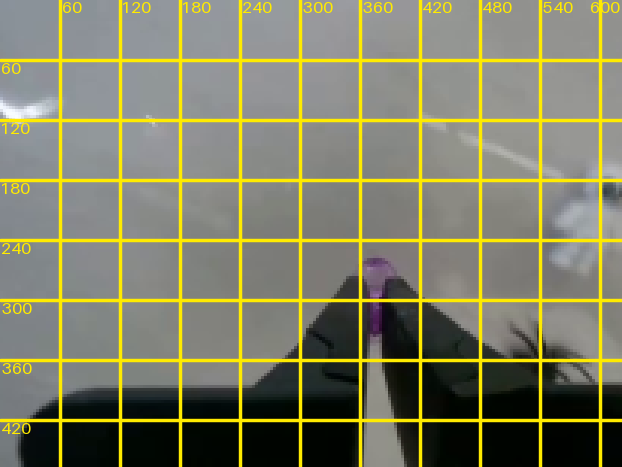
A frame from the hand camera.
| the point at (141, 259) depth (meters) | 0.158 |
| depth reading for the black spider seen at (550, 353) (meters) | 0.144 |
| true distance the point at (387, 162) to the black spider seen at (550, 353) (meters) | 0.089 |
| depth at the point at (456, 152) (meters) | 0.137 |
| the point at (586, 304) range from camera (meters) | 0.140 |
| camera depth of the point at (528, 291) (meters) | 0.141 |
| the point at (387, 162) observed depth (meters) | 0.141 |
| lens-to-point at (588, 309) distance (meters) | 0.140 |
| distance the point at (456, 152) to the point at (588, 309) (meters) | 0.072 |
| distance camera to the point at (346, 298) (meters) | 0.092 |
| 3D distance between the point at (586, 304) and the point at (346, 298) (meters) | 0.101 |
